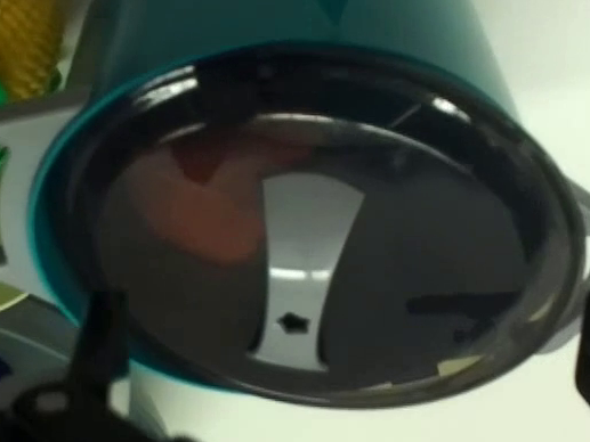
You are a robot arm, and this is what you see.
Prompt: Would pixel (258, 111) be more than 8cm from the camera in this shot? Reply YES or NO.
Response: YES

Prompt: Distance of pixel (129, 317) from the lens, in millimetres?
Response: 193

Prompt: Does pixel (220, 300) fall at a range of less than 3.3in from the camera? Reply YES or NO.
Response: NO

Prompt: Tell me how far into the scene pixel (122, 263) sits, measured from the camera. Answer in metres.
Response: 0.181

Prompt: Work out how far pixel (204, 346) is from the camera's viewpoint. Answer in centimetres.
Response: 19.5

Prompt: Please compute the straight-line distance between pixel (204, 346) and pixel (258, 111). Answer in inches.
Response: 2.7

